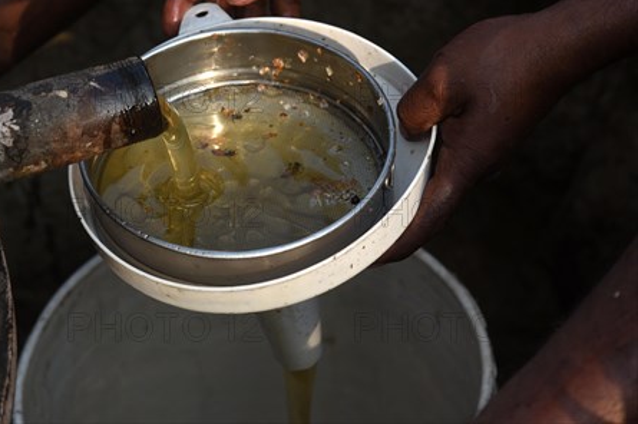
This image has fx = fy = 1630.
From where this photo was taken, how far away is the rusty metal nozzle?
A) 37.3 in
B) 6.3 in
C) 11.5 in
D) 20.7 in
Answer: A
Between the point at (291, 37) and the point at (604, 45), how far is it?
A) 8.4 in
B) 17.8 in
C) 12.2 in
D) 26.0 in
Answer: A
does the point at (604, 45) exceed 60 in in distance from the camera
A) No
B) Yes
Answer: A
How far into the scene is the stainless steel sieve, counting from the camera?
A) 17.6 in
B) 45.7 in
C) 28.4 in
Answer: B
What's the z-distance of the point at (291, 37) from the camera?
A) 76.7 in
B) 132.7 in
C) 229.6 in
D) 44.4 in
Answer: D
